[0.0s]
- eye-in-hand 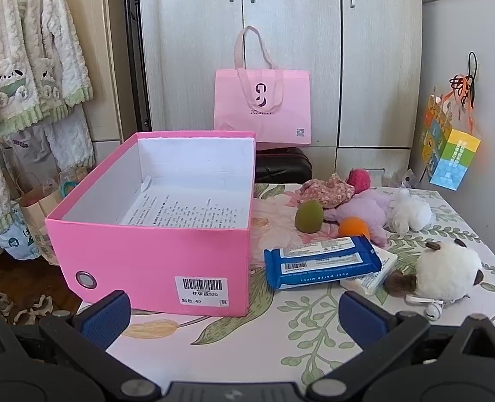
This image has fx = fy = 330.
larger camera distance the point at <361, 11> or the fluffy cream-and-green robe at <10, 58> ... the point at <361, 11>
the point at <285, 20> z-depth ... 1002 millimetres
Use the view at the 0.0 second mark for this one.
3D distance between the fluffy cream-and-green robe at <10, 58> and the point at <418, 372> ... 1108 millimetres
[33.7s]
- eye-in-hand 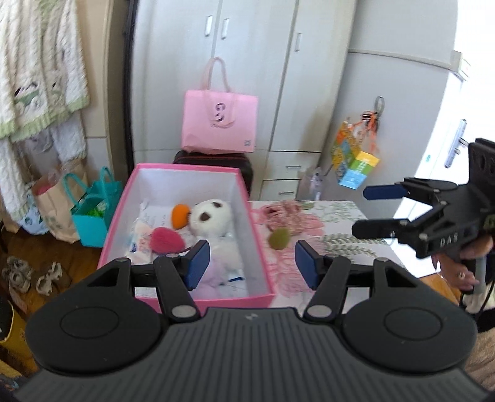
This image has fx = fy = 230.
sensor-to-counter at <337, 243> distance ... 484 millimetres
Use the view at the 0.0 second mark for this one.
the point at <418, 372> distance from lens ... 60 millimetres
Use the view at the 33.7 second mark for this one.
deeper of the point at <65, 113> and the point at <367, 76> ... the point at <367, 76>
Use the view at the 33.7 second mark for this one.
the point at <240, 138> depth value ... 977 millimetres
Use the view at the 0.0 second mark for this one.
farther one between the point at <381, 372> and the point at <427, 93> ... the point at <427, 93>
